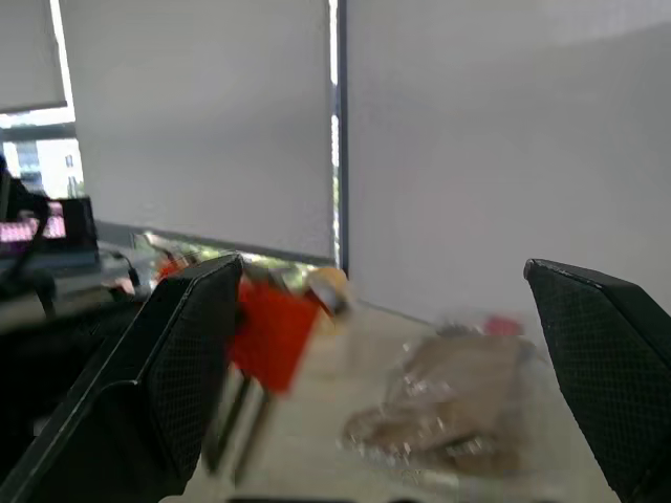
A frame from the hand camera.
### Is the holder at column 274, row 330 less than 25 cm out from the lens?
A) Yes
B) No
A

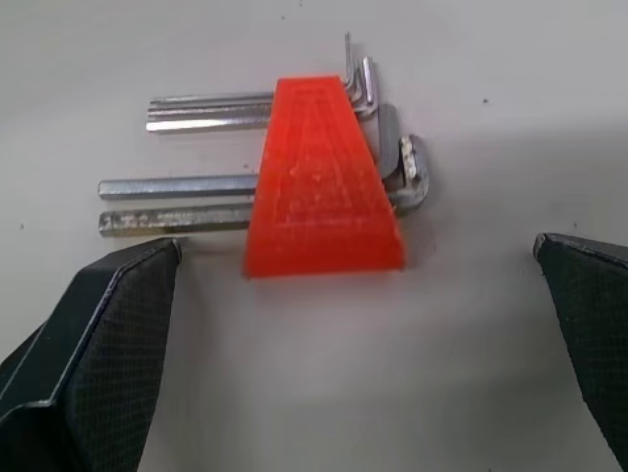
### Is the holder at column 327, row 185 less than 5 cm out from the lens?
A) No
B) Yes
A

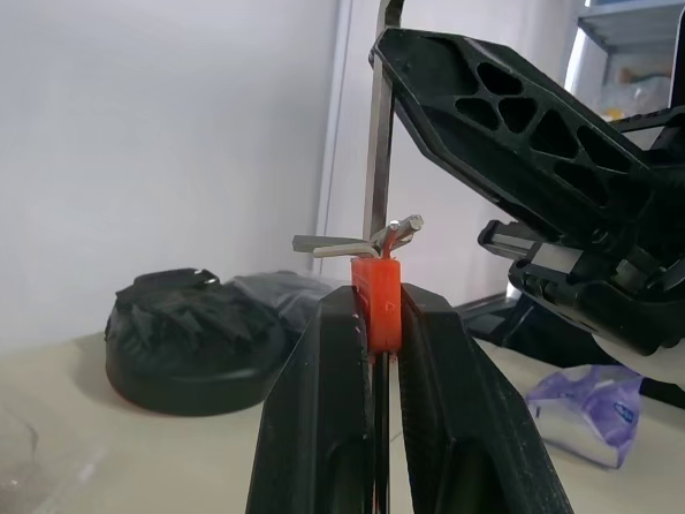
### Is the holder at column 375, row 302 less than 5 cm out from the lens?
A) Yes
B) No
B

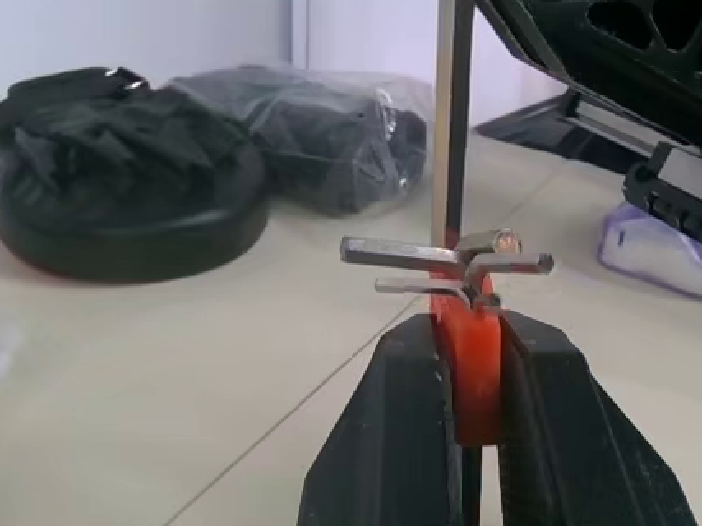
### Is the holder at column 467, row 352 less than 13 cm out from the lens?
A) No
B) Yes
B

